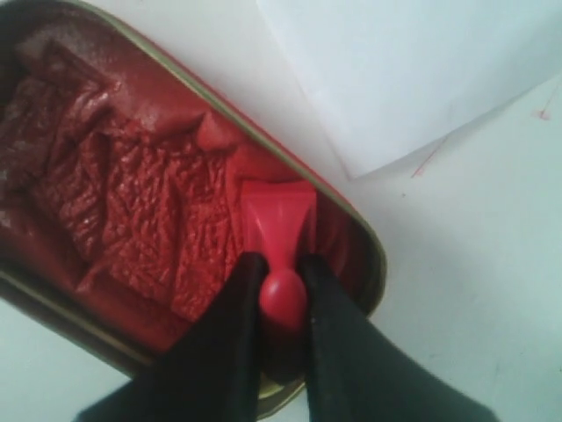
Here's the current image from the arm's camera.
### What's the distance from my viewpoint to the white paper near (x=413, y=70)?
About 13.5 cm.

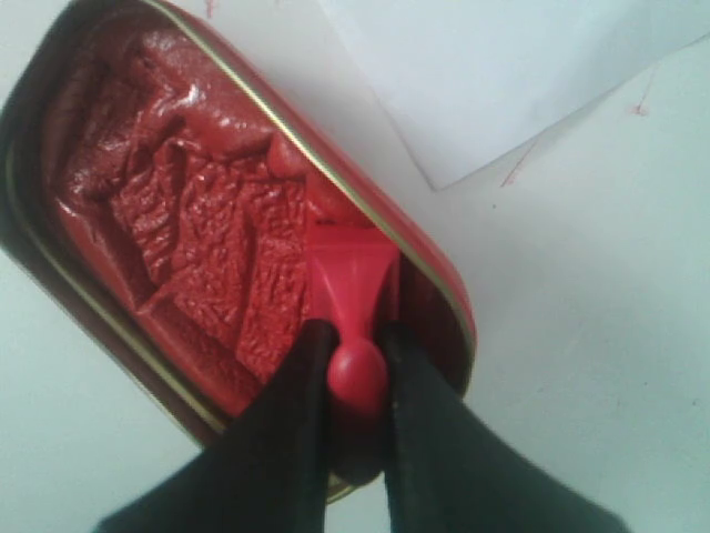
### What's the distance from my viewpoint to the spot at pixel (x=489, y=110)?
About 17.0 cm.

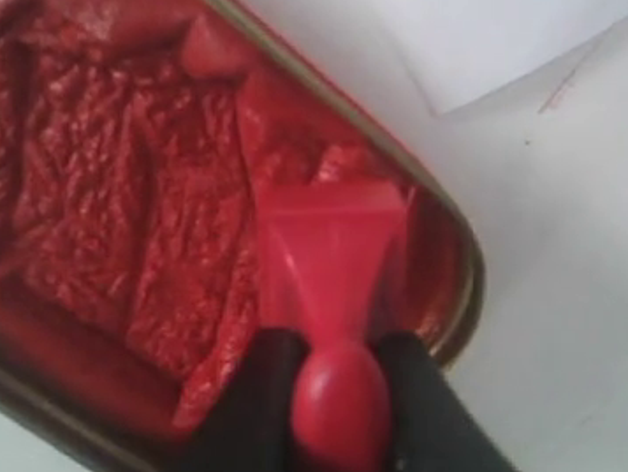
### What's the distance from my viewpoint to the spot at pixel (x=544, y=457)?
About 19.3 cm.

